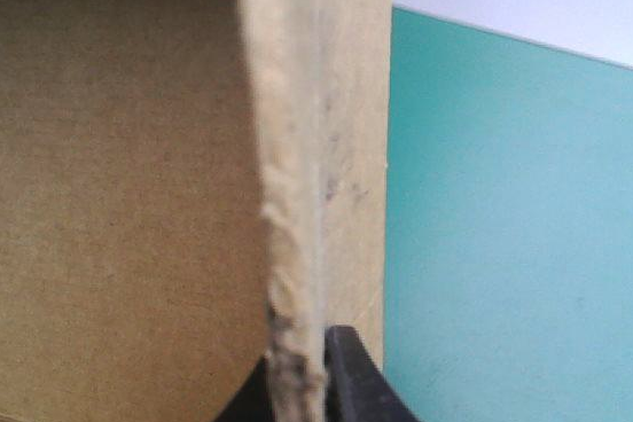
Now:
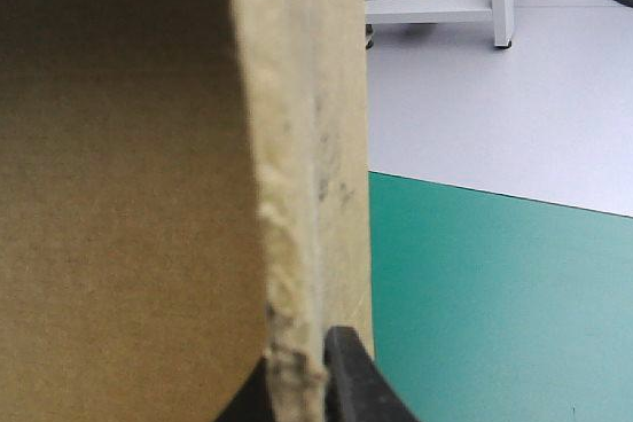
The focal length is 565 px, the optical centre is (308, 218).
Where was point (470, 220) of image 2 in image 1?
[484, 71]
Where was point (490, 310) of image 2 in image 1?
[501, 181]
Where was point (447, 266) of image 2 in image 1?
[454, 127]
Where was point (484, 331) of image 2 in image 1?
[492, 206]
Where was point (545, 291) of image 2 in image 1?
[567, 162]
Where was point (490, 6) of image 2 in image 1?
out of view
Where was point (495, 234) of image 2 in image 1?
[514, 90]
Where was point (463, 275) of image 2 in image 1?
[472, 139]
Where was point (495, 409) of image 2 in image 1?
[500, 294]
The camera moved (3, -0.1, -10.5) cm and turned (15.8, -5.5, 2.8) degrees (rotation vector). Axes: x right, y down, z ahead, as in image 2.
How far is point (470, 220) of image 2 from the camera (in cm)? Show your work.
Match in image 1: (484, 71)
Lens distortion: small
With the camera's turn undone = (484, 71) rotated by (-15.8, 5.5, -2.8) degrees = (535, 218)
Parallax in x = 535 - 470 = 65 px
Pixels from centre = 535 - 308 = 227 px
Depth = (focal length * move right - pixels from centre * move ahead) / parallax = (565 * 3 - 227 * (-10.5)) / 65 = (1695 - (-2383.5)) / 65 = 4078.5 / 65 = 62.7 cm
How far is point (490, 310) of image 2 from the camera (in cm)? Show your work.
Match in image 1: (501, 181)
Lens distortion: small
With the camera's turn undone = (501, 181) rotated by (-15.8, 5.5, -2.8) degrees = (570, 329)
Parallax in x = 570 - 490 = 80 px
Pixels from centre = 570 - 308 = 262 px
Depth = (focal length * move right - pixels from centre * move ahead) / parallax = (565 * 3 - 262 * (-10.5)) / 80 = (1695 - (-2751)) / 80 = 4446 / 80 = 55.6 cm
